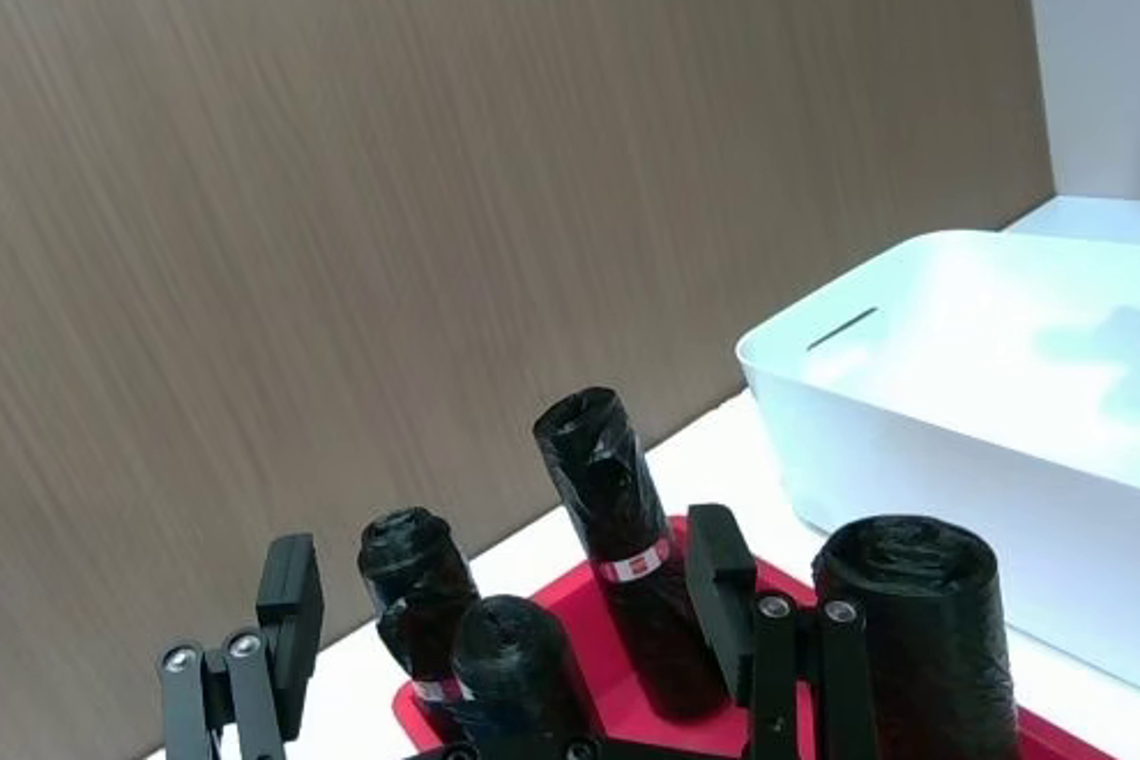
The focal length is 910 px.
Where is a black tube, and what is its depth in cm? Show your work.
Position in the image: (586, 436)
Edge pixels: (567, 396), (705, 713)
Size in pixels = sqrt((705 - 567)^2 + (713 - 396)^2) = 346 px
True size: about 16.2 cm
Depth = focal length * true size / size in pixels = 910 * 16.2 / 346 = 42.6 cm
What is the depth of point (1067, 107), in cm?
81.3
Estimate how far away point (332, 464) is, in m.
0.563
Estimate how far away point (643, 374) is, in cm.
66.4
